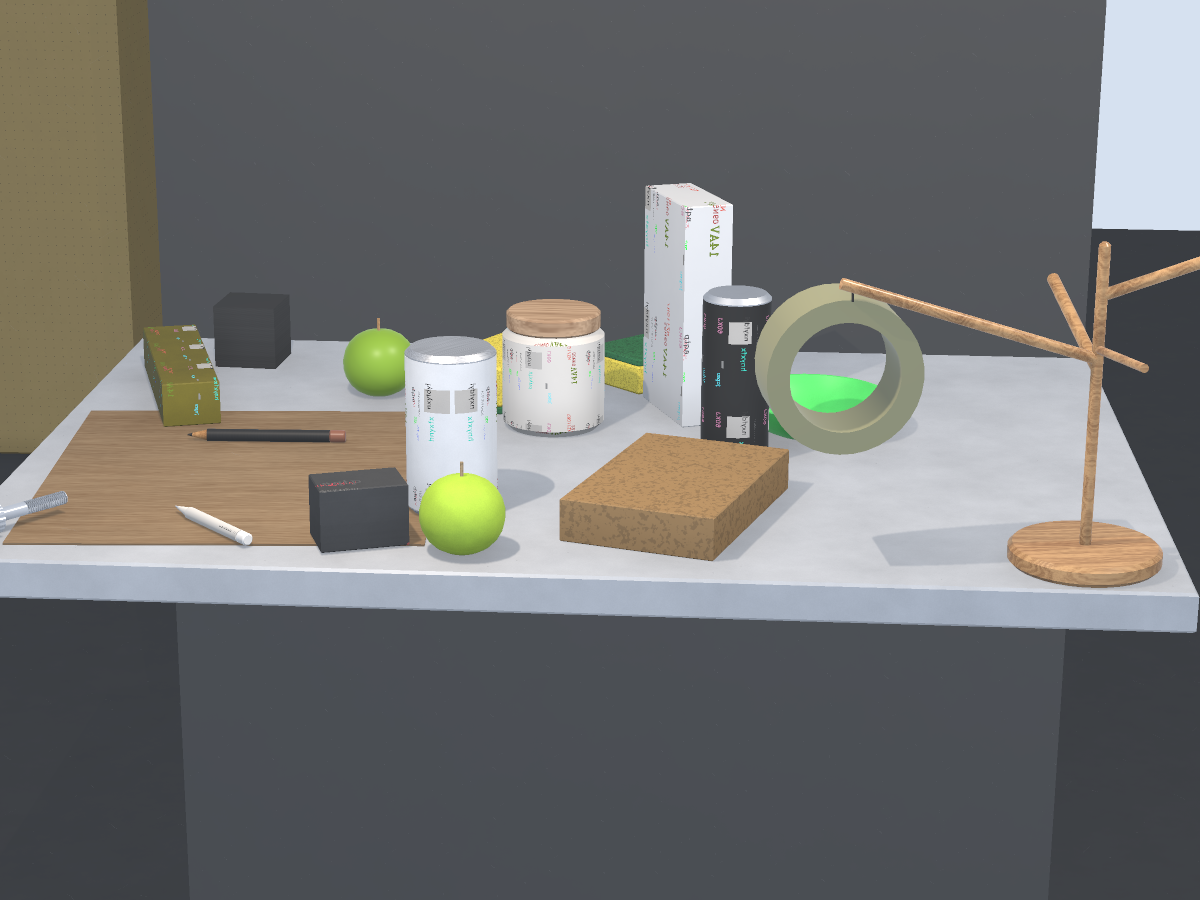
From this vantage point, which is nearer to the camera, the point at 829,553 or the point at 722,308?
the point at 829,553

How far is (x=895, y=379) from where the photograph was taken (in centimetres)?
167.9

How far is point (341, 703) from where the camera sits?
8.275 feet

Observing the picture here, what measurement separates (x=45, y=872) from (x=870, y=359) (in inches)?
48.88

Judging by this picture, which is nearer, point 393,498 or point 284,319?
point 393,498

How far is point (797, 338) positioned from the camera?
1647 mm

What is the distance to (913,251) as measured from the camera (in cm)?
234.6

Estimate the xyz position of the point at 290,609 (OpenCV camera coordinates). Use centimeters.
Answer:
(-31.0, 16.0, 249.6)

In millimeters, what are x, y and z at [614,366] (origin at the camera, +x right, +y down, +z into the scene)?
(12, -72, 2134)

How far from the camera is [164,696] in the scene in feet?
11.13

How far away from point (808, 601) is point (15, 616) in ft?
7.34

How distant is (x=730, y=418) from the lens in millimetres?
1908

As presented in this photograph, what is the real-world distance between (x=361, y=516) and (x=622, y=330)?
2.317 feet

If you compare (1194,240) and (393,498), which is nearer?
(393,498)

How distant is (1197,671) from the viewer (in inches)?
137.77

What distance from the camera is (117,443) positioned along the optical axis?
197.0 centimetres

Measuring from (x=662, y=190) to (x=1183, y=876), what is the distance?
50.33 inches
